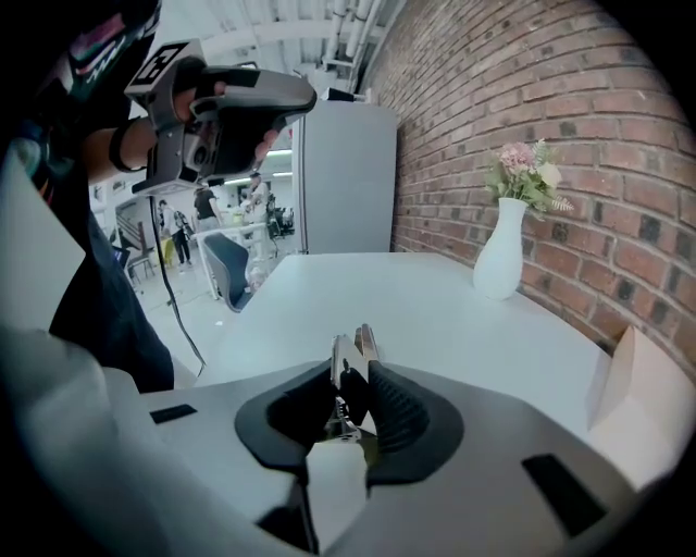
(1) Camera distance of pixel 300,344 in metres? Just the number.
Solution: 0.200
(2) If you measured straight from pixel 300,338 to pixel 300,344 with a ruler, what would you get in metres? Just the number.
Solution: 0.010
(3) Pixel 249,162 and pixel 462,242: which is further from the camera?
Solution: pixel 462,242
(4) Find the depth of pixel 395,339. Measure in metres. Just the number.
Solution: 0.210
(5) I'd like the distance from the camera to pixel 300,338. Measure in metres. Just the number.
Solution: 0.209
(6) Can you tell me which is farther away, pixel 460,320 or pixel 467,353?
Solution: pixel 460,320
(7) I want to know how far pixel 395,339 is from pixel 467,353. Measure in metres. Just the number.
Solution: 0.098
